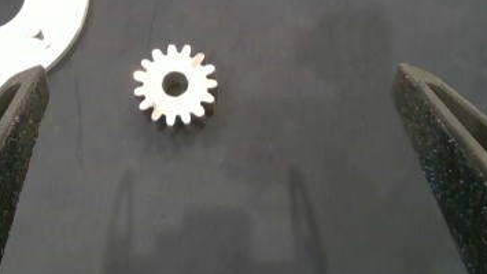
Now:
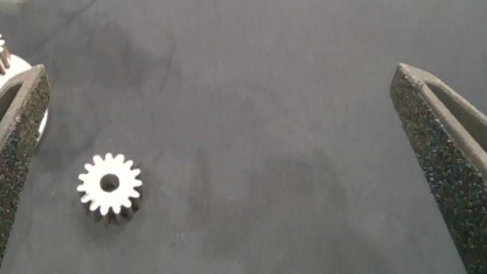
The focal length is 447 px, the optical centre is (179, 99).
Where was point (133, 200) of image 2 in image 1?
[206, 106]
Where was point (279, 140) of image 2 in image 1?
[400, 18]
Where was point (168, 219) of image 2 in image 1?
[250, 127]
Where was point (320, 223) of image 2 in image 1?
hidden
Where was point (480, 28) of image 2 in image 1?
out of view
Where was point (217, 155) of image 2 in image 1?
[314, 41]
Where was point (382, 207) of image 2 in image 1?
out of view
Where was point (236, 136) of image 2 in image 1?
[340, 14]
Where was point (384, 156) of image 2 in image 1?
out of view
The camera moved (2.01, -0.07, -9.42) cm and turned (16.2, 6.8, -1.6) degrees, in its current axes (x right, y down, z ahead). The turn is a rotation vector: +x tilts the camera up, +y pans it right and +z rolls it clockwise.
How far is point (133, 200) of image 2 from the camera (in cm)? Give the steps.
In image 1: (206, 106)
Lens distortion: small
With the camera's turn undone = (206, 106) rotated by (-16.2, -6.8, 1.6) degrees = (150, 237)
Parallax in y = 237 − 200 = 37 px
Pixels from centre = 237 − 99 = 138 px
Depth = (focal length × move down − pixels from centre × move ahead) / parallax = (447 × (-0.07) − 138 × (-9.42)) / 37 = (-31.29 − (-1299.96)) / 37 = 1268.67 / 37 = 34.3 cm
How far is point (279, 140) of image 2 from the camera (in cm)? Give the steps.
In image 1: (400, 18)
Lens distortion: small
With the camera's turn undone = (400, 18) rotated by (-16.2, -6.8, 1.6) degrees = (336, 152)
Parallax in x = 336 − 279 = 57 px
Pixels from centre = 336 − 179 = 157 px
Depth = (focal length × move right − pixels from centre × move ahead) / parallax = (447 × 2.01 − 157 × (-9.42)) / 57 = (898.47 − (-1478.94)) / 57 = 2377.41 / 57 = 41.7 cm
